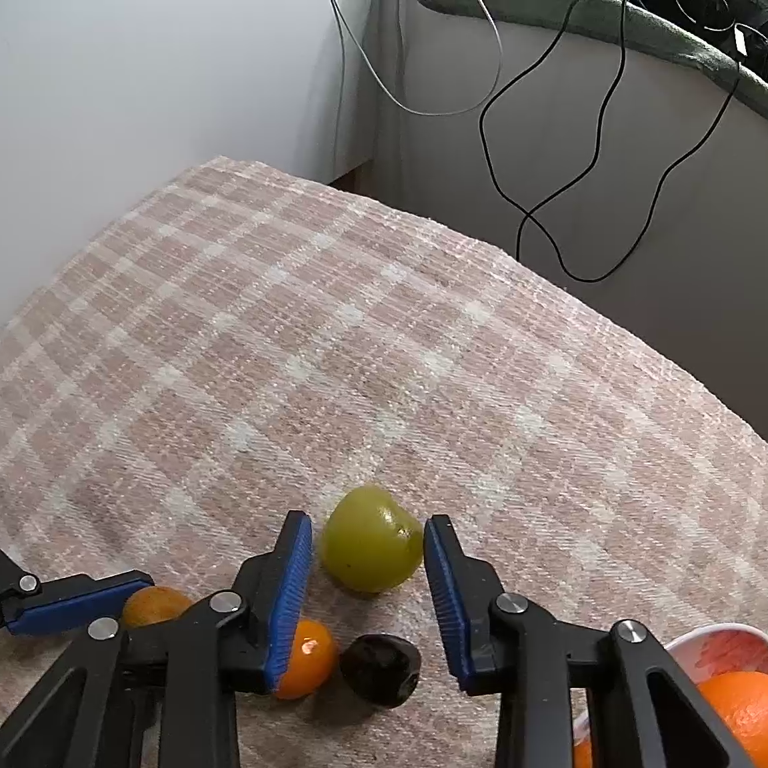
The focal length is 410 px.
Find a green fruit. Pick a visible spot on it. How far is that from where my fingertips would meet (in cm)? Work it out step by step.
Where the fingertips would meet: at (367, 534), depth ≈ 12.9 cm
Green fruit: at (372, 537), depth ≈ 12.1 cm
Forward = object depth - fingertip depth = 12.1 - 12.9 = -0.8 cm
Right of the fingertips ≈ 0.2 cm
Down from the fingertips ≈ -0.1 cm
Straight-line distance = sqrt(forward^2 + right^2 + down^2) = sqrt((-0.8)^2 + 0.2^2 + (-0.1)^2) = 0.8 cm
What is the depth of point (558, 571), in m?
0.138
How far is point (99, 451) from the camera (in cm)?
15.5
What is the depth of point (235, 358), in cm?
18.0
